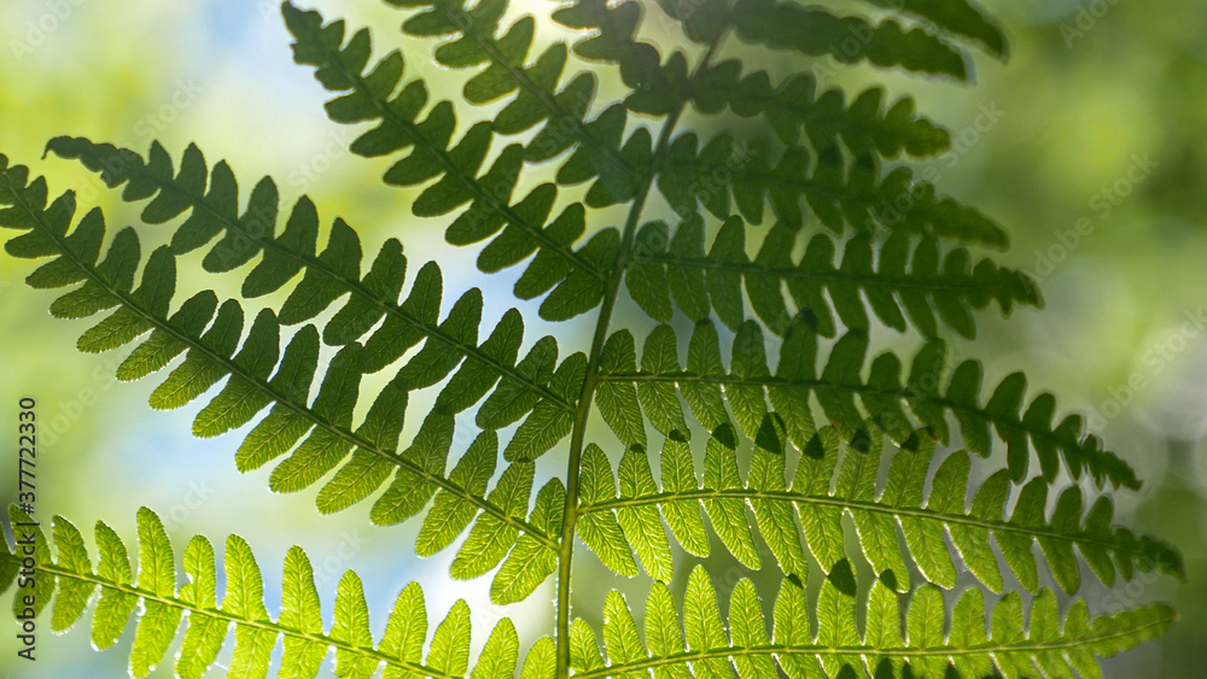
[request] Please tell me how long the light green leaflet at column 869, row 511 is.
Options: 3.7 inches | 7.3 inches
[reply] 3.7 inches
